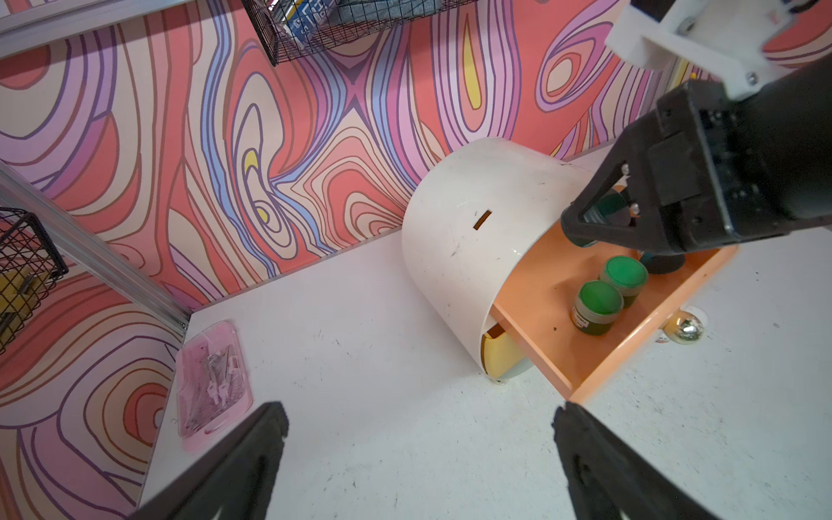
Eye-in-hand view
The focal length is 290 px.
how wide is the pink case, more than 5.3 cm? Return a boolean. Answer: true
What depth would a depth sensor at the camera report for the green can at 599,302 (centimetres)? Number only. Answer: 24.0
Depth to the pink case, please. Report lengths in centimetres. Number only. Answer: 45.3
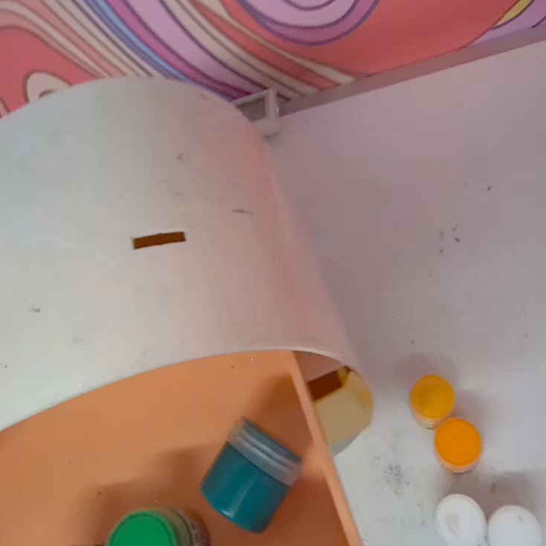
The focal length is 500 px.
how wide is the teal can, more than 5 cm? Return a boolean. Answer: false
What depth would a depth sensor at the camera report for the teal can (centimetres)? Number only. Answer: 22.6
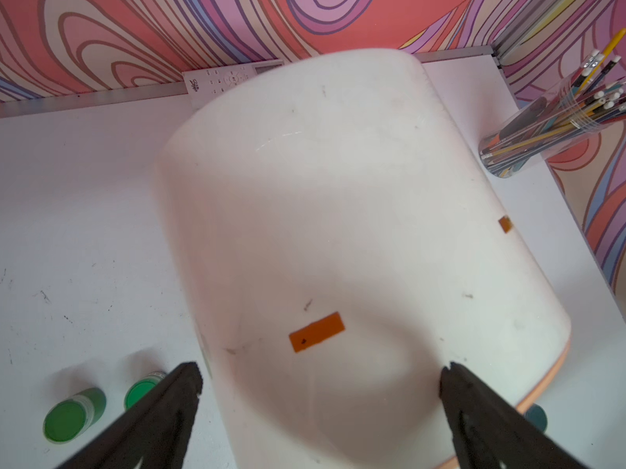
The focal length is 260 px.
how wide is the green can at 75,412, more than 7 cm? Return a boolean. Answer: false
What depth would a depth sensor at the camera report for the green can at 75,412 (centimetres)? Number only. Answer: 23.8
